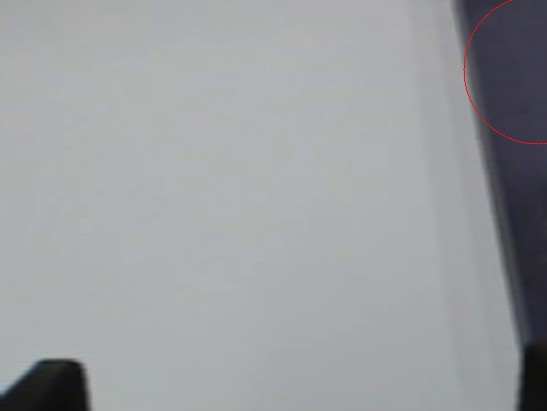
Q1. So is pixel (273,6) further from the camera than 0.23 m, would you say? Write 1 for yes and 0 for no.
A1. 1

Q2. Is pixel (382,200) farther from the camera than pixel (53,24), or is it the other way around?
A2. Pixel (53,24)

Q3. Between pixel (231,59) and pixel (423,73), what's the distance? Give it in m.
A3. 0.096 m

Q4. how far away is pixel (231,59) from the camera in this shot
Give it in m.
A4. 0.552 m

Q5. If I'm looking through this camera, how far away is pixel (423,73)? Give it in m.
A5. 0.538 m

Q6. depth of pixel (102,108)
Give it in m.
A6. 0.532 m

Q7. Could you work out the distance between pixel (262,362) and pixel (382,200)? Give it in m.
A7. 0.099 m

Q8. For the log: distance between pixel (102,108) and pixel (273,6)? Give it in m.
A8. 0.110 m

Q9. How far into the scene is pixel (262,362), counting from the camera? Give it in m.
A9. 0.428 m

